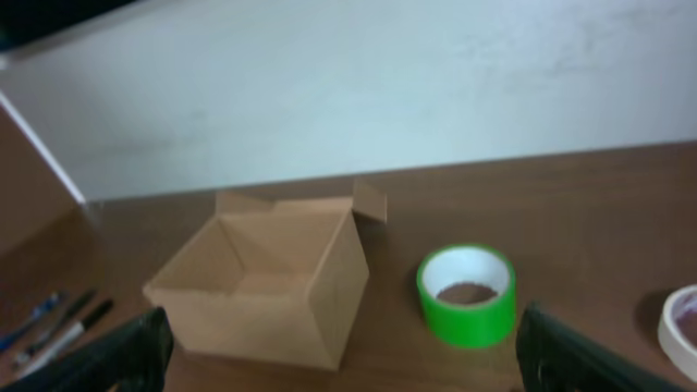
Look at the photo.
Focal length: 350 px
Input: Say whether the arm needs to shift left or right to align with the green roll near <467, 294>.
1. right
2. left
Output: 1.
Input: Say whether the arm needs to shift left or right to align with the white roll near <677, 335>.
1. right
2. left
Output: 1.
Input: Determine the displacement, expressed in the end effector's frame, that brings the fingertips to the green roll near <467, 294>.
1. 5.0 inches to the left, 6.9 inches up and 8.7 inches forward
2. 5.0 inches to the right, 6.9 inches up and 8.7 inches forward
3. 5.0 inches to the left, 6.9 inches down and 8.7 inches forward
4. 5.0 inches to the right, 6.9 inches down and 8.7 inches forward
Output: 4.
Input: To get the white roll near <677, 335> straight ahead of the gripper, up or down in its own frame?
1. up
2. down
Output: 2.
